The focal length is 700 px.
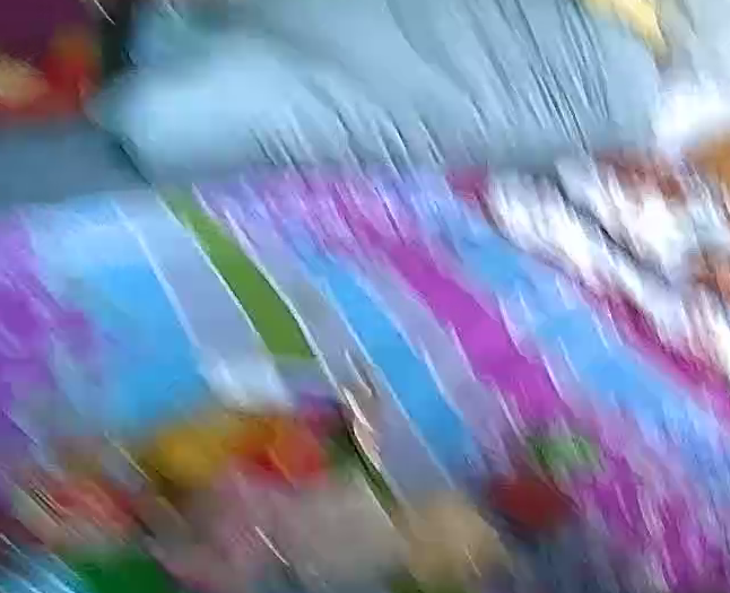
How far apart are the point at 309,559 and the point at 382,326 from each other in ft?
1.021

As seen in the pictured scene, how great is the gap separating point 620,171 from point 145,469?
84.6 cm

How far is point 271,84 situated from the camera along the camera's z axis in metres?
0.970

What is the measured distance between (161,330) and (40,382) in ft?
0.414

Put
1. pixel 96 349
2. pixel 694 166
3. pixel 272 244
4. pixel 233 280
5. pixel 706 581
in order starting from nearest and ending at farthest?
pixel 706 581, pixel 96 349, pixel 233 280, pixel 272 244, pixel 694 166

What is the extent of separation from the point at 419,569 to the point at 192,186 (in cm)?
66.4

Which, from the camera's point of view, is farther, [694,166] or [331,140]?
[694,166]

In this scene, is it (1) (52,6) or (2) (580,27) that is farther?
(1) (52,6)

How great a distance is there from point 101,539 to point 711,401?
1.883 feet

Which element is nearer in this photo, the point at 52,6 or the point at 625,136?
the point at 625,136

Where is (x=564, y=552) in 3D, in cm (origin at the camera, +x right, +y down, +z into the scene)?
(13.2, 16.2, 41.7)

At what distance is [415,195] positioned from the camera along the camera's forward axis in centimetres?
97.3

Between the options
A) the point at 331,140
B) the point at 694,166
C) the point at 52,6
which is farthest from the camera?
the point at 52,6

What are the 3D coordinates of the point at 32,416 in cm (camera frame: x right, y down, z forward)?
(-23.8, 7.6, 45.3)

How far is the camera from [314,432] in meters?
0.483

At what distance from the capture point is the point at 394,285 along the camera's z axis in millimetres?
740

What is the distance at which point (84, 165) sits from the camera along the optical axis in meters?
0.970

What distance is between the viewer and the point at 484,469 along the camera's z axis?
0.486 metres

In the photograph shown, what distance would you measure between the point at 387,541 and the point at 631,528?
18.7 centimetres

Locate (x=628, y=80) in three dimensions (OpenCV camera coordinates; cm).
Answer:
(41.4, -36.5, 102.9)

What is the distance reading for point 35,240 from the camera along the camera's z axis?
0.716 meters

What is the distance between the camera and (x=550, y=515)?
0.447 meters

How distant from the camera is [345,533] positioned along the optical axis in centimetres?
39.4
